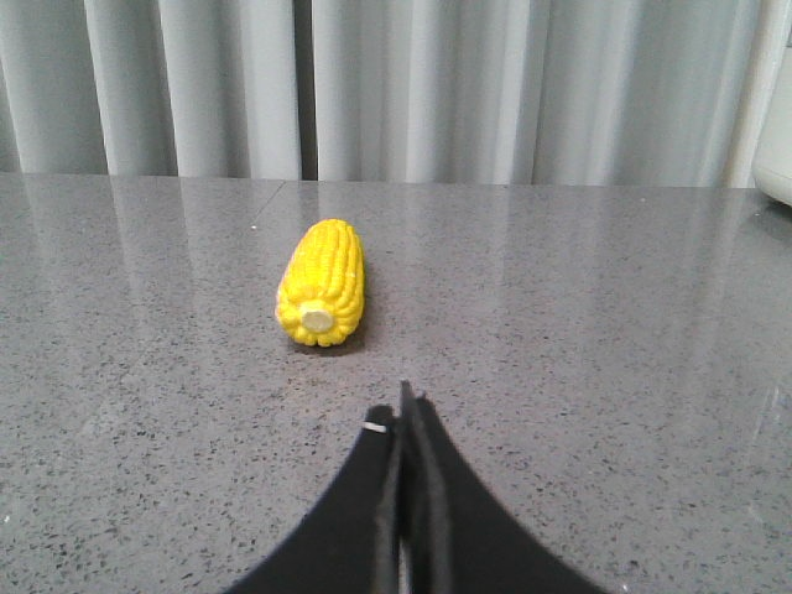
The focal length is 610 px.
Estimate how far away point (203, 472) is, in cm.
25.7
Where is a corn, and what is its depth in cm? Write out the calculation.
Location: (319, 291)
Edges: (281, 282), (363, 282)
Size in pixels = 363 - 281 = 82 px
Physical size ≈ 4.9 cm
Depth = focal length · physical size / size in pixels = 610 · 4.9 / 82 = 36.5 cm
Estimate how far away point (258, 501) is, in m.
0.241
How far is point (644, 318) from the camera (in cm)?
40.2
